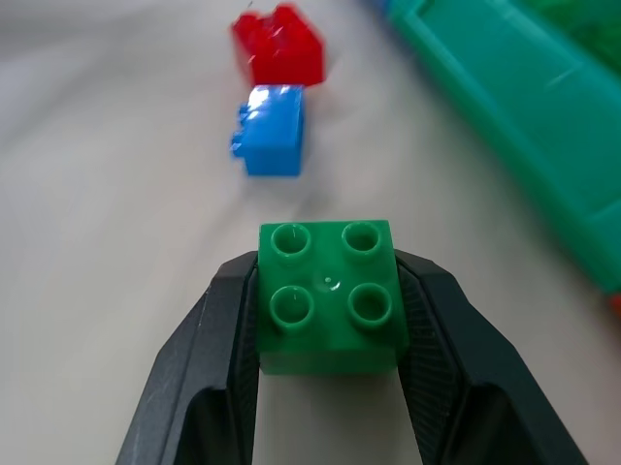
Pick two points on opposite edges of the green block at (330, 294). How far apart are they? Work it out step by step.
Real span ~ 3.4 cm
Opposite edges: (329, 222), (333, 373)
Span in pixels = sqrt((333 - 329)**2 + (373 - 222)**2) = 151 px
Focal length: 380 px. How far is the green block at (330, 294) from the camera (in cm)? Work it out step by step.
Distance = focal length * real span / span in pixels = 380 * 3.4 / 151 = 8.6 cm
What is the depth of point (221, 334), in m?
0.064
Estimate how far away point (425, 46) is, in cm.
12.4
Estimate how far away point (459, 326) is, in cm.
6.4
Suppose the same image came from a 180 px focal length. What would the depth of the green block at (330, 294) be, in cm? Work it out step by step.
Distance = focal length * real span / span in pixels = 180 * 3.4 / 151 = 4.1 cm
